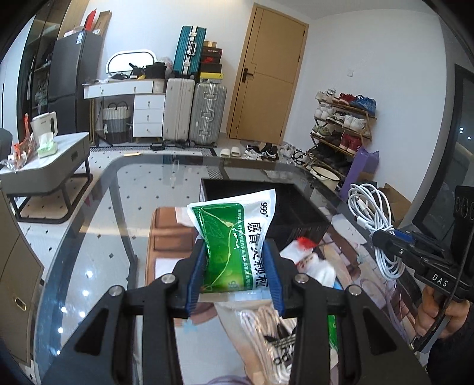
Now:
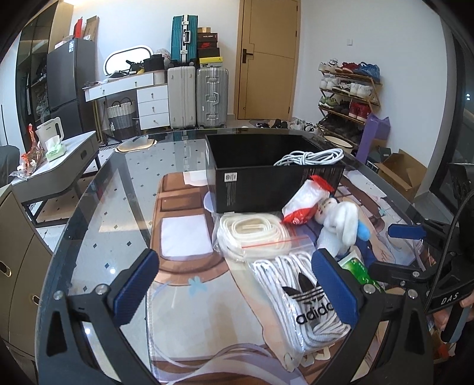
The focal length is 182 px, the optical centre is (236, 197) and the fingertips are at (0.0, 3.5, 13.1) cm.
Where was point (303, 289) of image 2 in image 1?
[280, 337]
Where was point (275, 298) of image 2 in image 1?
[256, 343]
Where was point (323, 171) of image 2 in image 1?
[309, 230]
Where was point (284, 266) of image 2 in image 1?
[266, 316]
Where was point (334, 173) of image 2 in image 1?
[319, 230]
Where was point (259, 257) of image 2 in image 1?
[245, 307]
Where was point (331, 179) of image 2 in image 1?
[315, 235]
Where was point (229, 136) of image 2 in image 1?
[224, 182]
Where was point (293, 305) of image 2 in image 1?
[271, 350]
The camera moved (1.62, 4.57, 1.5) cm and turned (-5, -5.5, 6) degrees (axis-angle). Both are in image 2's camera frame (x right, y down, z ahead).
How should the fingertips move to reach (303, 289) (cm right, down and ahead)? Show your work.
Match in image 1: (280, 337)
Lens distortion: too large to triangulate
Estimated depth ≈ 12.7 cm
Right of the camera ≈ 5.5 cm
Down from the camera ≈ 7.5 cm
Offset = (right, down, depth) - fingertips = (5.5, 7.5, 12.7) - (0.0, 3.5, 13.1) = (5.5, 4.0, -0.4) cm
Is that point where the fingertips would close? no
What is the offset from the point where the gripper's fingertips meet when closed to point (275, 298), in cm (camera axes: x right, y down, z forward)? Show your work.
Match in image 1: (256, 343)
Lens distortion: too large to triangulate
Estimated depth ≈ 12.6 cm
Right of the camera ≈ 3.1 cm
Down from the camera ≈ 8.1 cm
Offset = (right, down, depth) - fingertips = (3.1, 8.1, 12.6) - (0.0, 3.5, 13.1) = (3.1, 4.6, -0.5) cm
Is that point where the fingertips would close? no
